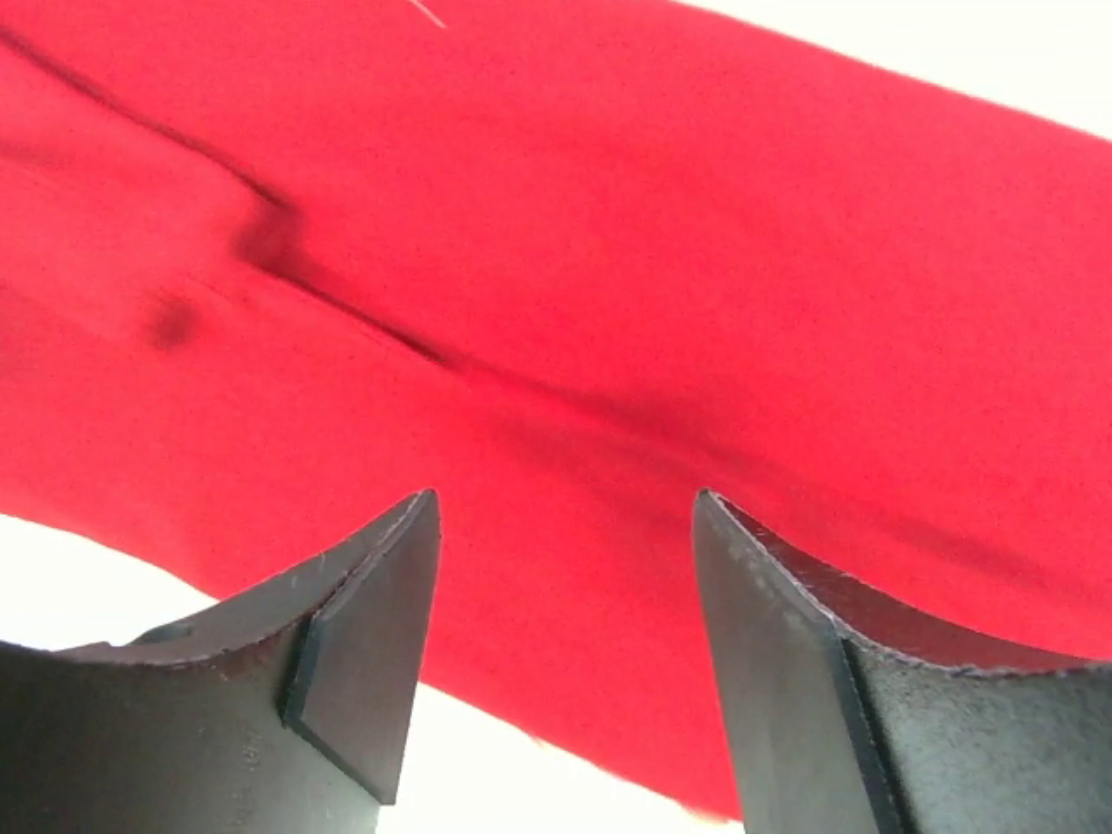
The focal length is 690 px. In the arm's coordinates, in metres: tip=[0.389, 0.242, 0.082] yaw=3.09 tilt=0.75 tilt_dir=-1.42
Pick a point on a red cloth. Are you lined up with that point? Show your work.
Red cloth: pixel (673, 251)
Where the gripper would land if lowered straight down: (603, 457)
Error right in the image ~ 0.020 m
Error up in the image ~ 0.061 m
Image right, in the arm's axes = (cos(yaw), sin(yaw)) = (cos(3.09), sin(3.09)) = (-0.999, 0.052)
Image up, in the arm's axes = (-sin(yaw), cos(yaw)) = (-0.052, -0.999)
Move = error right * image right + error up * image up = 0.020 * (-0.999, 0.052) + 0.061 * (-0.052, -0.999) = (-0.023, -0.060) m
Target = tip + move = (0.389, 0.242) + (-0.023, -0.060) = (0.366, 0.182) m
Length of the move = sqrt((-0.023)**2 + (-0.060)**2) = 0.064 m
Lined up (within 0.02 m)? 0.064 >= 0.02, so no
